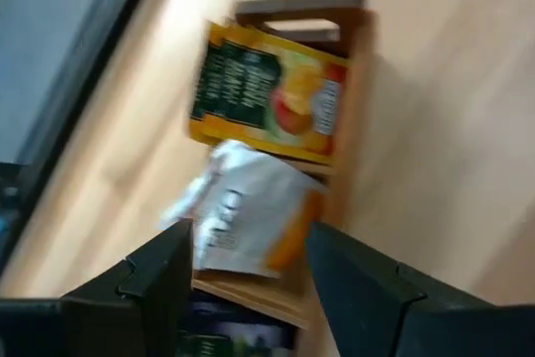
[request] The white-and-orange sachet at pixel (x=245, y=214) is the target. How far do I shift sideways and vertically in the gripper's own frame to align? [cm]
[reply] Left: 0.1 cm / down: 2.1 cm
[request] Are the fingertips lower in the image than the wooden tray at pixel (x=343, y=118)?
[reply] Yes
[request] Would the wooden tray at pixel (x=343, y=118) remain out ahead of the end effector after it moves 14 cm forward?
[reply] No
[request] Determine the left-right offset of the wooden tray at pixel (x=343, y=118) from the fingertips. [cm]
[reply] Right: 4.8 cm
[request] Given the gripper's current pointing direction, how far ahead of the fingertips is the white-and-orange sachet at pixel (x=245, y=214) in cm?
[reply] 6.1 cm
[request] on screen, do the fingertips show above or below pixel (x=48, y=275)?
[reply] Above
